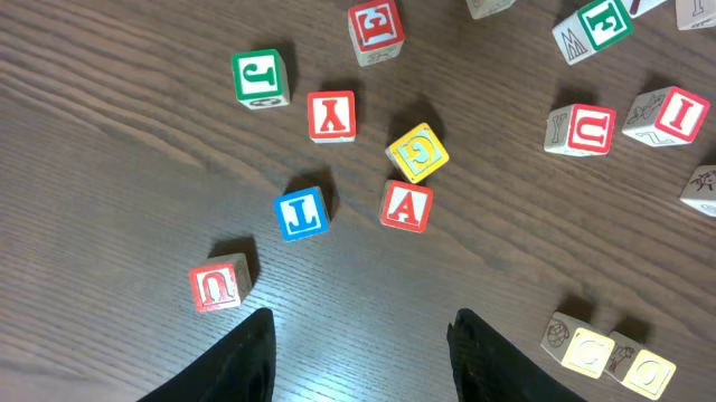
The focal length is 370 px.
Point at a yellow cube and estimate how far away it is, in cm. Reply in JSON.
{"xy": [416, 152], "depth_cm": 23.8}
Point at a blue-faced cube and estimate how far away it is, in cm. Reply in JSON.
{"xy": [299, 207], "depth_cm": 23.9}
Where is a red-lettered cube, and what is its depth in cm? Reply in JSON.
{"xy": [331, 105], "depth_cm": 23.4}
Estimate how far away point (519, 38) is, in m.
0.264
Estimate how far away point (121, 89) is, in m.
0.260
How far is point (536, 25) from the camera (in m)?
0.264
